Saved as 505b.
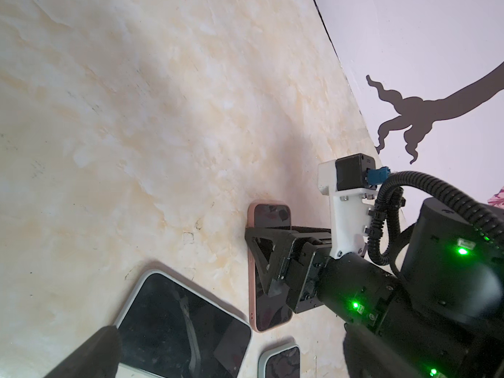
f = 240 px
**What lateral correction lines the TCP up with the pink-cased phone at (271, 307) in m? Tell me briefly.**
Looks like 0.054 meters to the right.

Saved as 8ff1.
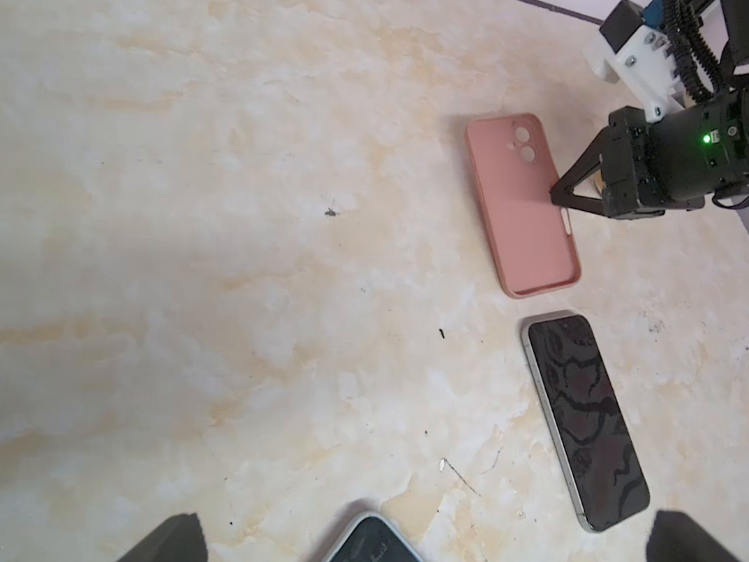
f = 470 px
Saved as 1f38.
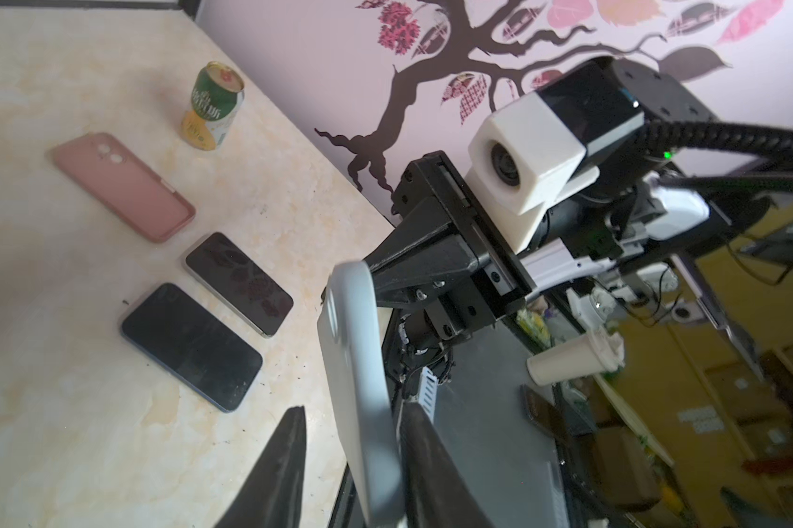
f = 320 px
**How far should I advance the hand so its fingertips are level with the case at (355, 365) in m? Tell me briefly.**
Estimated 0.007 meters.

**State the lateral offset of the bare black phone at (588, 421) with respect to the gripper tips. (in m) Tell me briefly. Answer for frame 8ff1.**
Something like 0.130 meters to the right.

